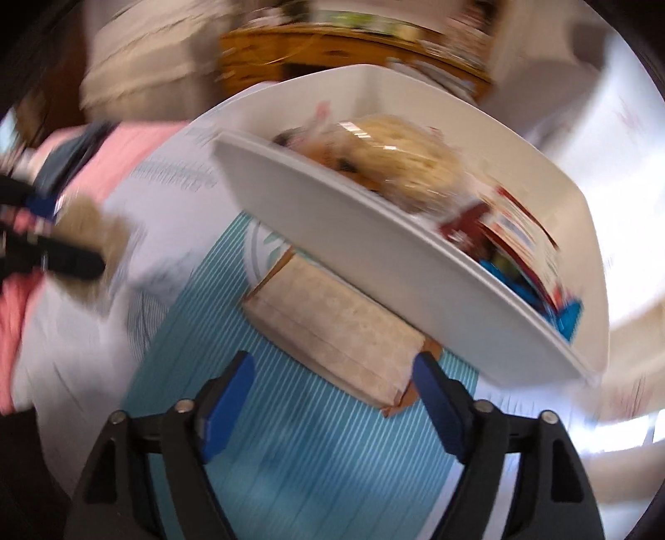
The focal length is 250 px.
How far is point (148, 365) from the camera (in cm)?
14.6
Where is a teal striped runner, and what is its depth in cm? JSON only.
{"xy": [290, 457], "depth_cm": 13.3}
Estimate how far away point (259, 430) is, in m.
0.14
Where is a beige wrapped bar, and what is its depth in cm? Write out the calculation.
Pixel: (340, 332)
Opposite edges: (313, 371), (364, 294)
Span in pixels = sqrt((364 - 313)^2 + (371 - 294)^2) = 92 px
Physical span ≈ 6.1 cm
Distance from the camera = focal length * physical span / span in pixels = 250 * 6.1 / 92 = 16.6 cm
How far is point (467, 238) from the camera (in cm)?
14.1
